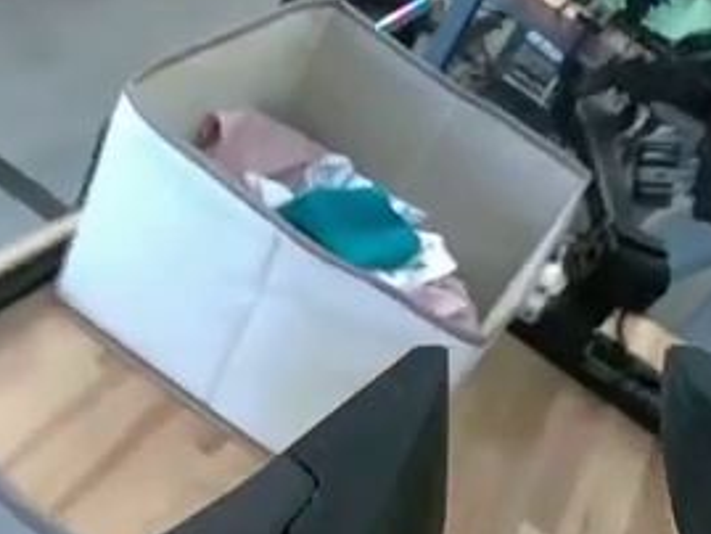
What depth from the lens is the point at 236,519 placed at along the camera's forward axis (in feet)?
0.214

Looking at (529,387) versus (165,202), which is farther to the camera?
(529,387)

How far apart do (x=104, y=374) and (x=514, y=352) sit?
0.396 m

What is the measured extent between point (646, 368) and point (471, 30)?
124.6 cm

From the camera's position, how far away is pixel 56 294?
68.8 cm

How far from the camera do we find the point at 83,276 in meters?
0.663

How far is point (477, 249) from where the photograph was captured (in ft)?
2.611

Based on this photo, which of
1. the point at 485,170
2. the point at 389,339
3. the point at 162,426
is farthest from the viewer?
the point at 485,170

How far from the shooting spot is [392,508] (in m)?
0.069

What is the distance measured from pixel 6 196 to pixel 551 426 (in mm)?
1765

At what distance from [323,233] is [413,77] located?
0.601ft

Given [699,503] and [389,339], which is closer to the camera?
[699,503]

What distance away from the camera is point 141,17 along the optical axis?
3.009 m

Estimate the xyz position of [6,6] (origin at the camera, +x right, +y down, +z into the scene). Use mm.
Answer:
(-1044, -795, 2756)

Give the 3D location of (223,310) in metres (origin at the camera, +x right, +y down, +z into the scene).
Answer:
(-0.088, 0.030, 0.612)

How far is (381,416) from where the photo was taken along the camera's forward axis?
0.083 m

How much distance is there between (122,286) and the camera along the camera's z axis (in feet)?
2.128

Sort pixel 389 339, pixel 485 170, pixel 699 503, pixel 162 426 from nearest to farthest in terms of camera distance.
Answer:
pixel 699 503
pixel 389 339
pixel 162 426
pixel 485 170

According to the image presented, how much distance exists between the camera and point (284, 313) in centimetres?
58.1

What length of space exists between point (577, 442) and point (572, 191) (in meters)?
0.242

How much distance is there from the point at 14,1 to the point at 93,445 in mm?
2527

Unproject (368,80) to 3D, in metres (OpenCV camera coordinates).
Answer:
(0.014, -0.170, 0.784)

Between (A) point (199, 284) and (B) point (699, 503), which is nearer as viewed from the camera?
(B) point (699, 503)
